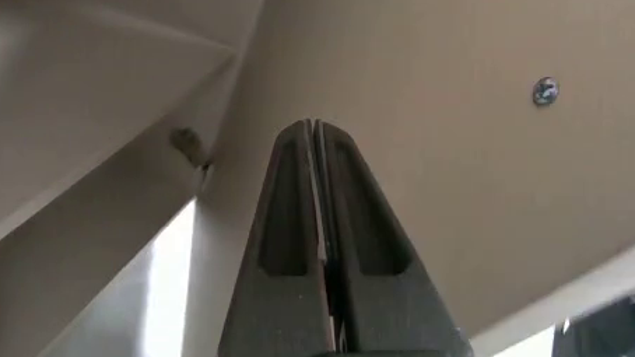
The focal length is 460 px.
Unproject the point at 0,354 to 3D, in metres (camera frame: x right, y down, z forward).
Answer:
(-0.318, 0.178, 0.434)

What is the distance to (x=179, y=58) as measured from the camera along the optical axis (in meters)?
0.419

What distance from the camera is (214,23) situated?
45.4 centimetres

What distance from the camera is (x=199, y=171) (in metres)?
0.645

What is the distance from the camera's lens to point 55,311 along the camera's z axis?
48.1 centimetres

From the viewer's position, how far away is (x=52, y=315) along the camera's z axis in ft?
1.565

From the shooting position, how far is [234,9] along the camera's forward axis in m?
0.446

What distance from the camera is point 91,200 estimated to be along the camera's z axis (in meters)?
0.584

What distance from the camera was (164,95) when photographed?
1.239 ft

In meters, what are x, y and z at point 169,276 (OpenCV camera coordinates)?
(-0.231, 0.152, 0.698)

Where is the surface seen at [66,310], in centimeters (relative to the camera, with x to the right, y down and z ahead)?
(-28.0, 14.6, 48.7)

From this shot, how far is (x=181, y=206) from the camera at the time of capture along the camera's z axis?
2.101ft
